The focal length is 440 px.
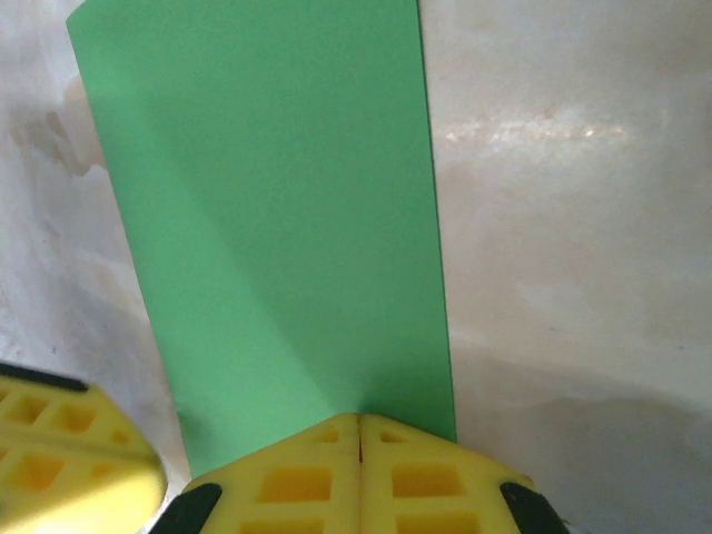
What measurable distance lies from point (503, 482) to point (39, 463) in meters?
0.113

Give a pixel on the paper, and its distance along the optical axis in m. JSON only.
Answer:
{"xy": [278, 200], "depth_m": 0.089}

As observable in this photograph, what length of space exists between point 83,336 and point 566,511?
18.2 cm

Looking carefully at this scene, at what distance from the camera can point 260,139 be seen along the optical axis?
8.7 cm

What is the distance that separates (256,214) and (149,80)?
4.4cm

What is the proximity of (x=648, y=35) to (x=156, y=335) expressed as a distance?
0.140 meters

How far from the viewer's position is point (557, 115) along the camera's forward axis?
0.055 meters

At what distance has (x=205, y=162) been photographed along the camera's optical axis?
9.9 cm

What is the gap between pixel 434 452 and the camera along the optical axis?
7.3cm

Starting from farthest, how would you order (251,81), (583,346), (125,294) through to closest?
(125,294) > (251,81) > (583,346)

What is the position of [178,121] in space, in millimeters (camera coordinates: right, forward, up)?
(-41, 101, 35)

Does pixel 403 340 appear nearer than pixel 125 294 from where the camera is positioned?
Yes

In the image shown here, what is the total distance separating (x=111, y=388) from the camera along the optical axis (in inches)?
6.93

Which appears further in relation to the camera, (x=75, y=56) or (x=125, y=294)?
(x=125, y=294)

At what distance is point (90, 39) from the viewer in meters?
0.113

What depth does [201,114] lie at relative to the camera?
0.095m

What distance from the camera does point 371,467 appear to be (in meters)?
0.068

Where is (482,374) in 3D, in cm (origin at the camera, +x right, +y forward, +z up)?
(2.1, 7.2, -1.7)
